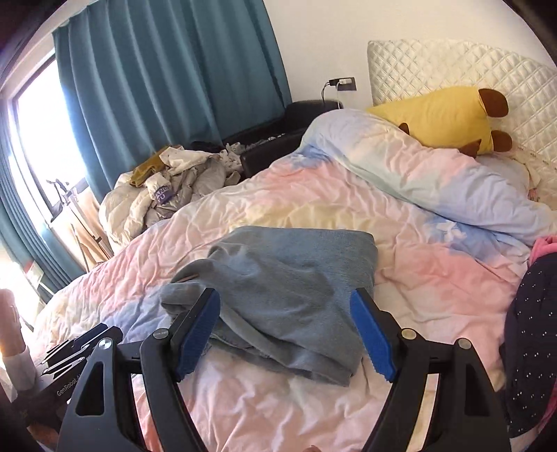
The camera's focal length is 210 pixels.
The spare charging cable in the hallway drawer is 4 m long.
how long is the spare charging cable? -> 4 m
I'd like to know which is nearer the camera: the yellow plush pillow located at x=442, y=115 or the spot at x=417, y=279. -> The spot at x=417, y=279 is closer to the camera.
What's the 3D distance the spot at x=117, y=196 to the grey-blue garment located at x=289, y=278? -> About 127.2 cm.
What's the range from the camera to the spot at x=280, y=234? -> That's 42.1 cm.
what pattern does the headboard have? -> It has a quilted diamond pattern.
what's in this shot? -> Two black robot grippers reach over a bed with a pastel duvet and a grey-blue garment on it, with a yellow plush pillow, a pile of clothes and blue-teal curtains behind.
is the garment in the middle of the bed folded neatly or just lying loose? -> It's lying loose and rumpled, not neatly folded.
